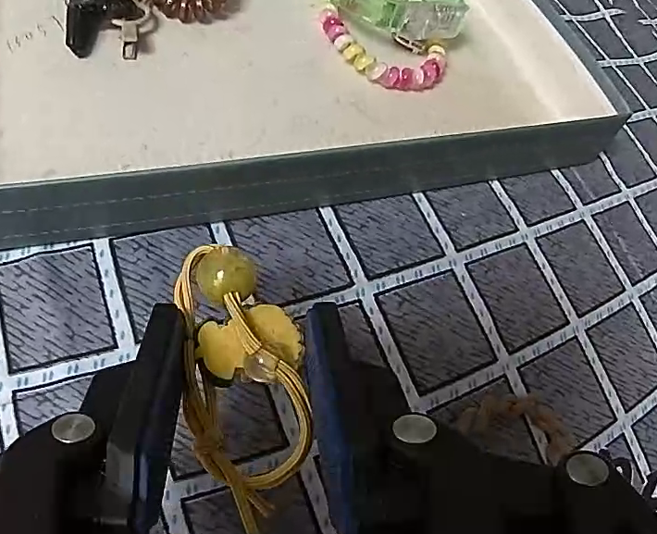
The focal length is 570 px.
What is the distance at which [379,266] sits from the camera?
19.8 cm

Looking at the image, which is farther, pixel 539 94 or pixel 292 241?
pixel 539 94

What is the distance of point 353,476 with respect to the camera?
0.075 metres

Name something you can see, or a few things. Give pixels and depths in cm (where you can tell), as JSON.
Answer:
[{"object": "pink bead bracelet", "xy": [389, 60]}, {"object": "tray", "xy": [241, 190], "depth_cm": 17.4}, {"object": "black clip", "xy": [92, 14], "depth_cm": 20.0}, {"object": "yellow hair tie", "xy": [241, 356]}]

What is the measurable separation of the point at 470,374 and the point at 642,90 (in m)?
0.249

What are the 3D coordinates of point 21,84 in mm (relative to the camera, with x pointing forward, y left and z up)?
(189, 118, 68)

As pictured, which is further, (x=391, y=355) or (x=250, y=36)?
(x=250, y=36)

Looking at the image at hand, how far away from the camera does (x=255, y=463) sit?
0.508 ft

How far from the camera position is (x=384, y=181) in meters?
0.201

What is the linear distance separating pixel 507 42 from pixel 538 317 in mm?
166

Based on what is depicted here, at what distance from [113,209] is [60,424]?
9.7 centimetres

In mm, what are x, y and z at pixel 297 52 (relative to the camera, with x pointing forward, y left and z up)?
(235, 12, 93)

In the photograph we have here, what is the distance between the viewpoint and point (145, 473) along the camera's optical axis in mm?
73

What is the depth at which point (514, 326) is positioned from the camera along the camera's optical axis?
0.661 feet

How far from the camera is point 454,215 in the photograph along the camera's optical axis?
219mm

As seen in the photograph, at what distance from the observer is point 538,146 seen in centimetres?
22.0

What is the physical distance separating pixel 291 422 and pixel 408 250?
0.076 m

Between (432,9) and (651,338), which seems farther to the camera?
(432,9)
